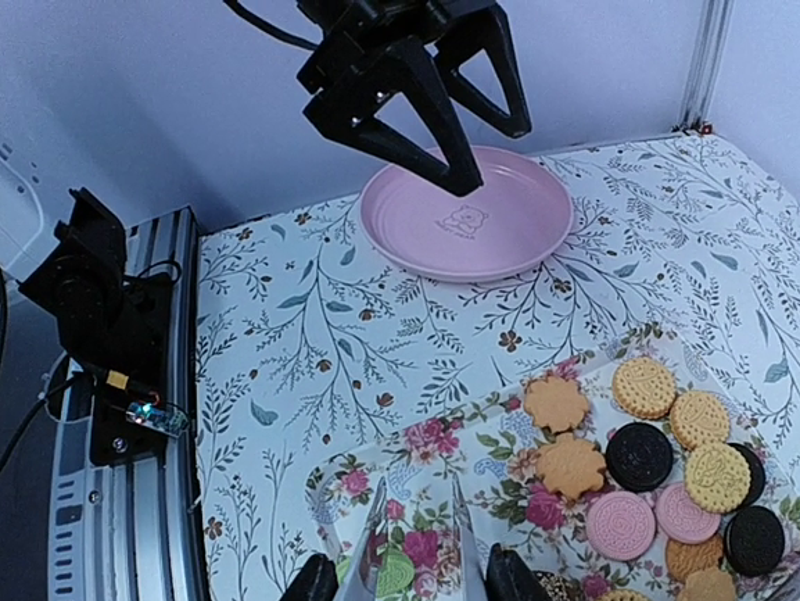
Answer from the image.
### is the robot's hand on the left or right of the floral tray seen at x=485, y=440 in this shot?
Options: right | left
left

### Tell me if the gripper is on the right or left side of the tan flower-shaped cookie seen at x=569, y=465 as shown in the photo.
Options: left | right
left

